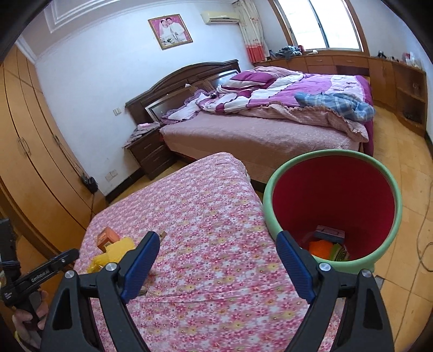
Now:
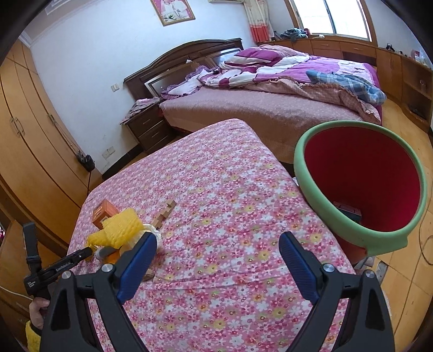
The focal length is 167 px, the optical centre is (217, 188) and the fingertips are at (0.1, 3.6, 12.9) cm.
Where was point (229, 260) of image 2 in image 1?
[203, 282]
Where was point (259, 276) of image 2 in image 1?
[224, 295]
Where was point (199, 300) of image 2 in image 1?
[179, 311]
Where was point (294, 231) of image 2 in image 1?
[255, 260]
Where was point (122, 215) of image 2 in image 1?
[123, 242]
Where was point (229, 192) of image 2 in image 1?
[208, 226]
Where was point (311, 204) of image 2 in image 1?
[273, 237]
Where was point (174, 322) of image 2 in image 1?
[159, 327]
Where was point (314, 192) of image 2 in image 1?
[274, 227]
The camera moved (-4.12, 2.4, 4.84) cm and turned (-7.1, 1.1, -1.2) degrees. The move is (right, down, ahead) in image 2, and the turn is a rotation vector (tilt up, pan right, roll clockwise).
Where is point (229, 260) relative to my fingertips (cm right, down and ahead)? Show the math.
Match in image 1: (203, 282)
Lens distortion: too large to triangulate
Depth by eye ≈ 17.8 cm
Right of the camera ≈ 1.5 cm
Down from the camera ≈ 8.3 cm
From the fingertips = (right, down, depth) − fingertips = (1.5, 8.3, 17.8) − (0.1, 3.6, 12.9) = (1.4, 4.7, 4.9) cm
Between the fingers? no
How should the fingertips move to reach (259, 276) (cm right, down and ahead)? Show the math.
Match in image 1: (224, 295)
Lens distortion: too large to triangulate
Depth by eye ≈ 15.2 cm
Right of the camera ≈ 4.4 cm
Down from the camera ≈ 9.3 cm
From the fingertips = (right, down, depth) − fingertips = (4.4, 9.3, 15.2) − (0.1, 3.6, 12.9) = (4.3, 5.7, 2.3) cm
Between the fingers? no
